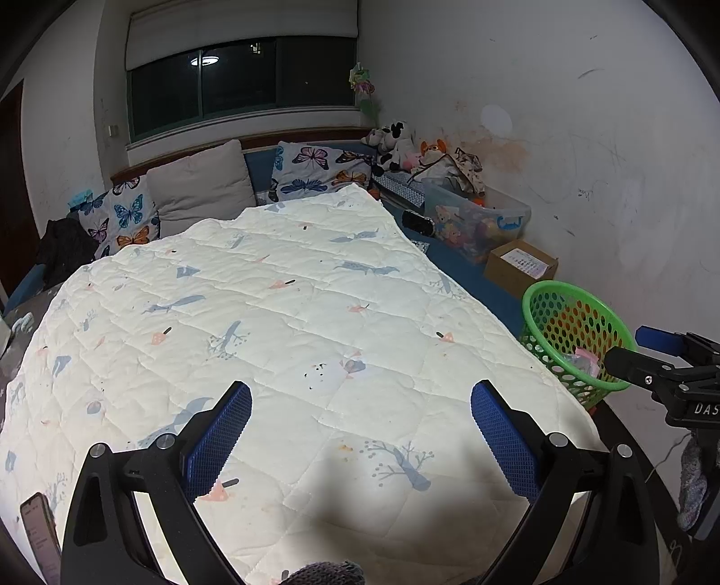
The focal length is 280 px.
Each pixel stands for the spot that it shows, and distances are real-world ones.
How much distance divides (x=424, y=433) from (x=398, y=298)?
180mm

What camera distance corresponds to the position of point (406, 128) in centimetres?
140.5

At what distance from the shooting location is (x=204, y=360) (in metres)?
0.26

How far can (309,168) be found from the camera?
55.96 inches

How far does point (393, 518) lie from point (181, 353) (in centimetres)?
26.7

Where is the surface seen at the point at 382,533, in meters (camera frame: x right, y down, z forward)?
(0.016, 0.155, 0.143)

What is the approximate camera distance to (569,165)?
701 mm

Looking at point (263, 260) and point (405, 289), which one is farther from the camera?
point (263, 260)

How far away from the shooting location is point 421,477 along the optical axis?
176mm

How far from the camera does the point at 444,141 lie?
1281 mm

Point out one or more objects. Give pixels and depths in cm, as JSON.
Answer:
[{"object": "quilt", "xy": [279, 324], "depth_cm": 30.4}]

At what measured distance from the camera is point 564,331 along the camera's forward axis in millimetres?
487

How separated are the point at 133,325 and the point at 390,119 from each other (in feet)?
6.59

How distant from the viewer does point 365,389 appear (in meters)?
0.24

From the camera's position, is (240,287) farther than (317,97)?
No

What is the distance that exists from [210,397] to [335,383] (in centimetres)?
12.1

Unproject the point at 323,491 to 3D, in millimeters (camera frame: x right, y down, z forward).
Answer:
(-25, 134, 167)

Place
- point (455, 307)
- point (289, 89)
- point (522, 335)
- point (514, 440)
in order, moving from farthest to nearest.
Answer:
1. point (289, 89)
2. point (522, 335)
3. point (455, 307)
4. point (514, 440)
